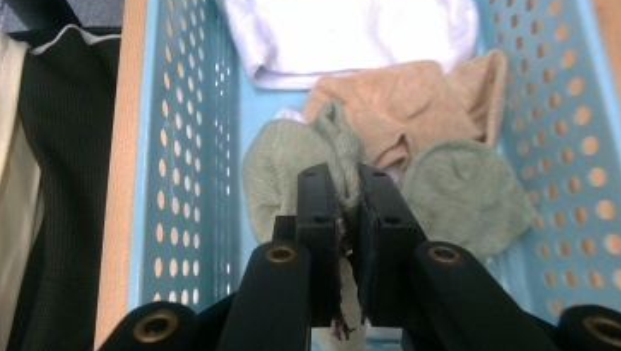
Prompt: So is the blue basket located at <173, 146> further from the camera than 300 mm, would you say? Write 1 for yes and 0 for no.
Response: 0

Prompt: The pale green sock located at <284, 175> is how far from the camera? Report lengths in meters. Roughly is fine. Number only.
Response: 0.11

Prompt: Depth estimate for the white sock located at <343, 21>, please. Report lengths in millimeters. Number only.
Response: 255

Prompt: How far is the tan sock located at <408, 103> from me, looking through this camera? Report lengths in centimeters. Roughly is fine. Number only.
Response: 22

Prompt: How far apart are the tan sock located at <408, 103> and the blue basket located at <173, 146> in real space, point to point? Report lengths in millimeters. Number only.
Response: 134

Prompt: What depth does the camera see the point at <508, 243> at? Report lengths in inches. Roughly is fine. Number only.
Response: 8

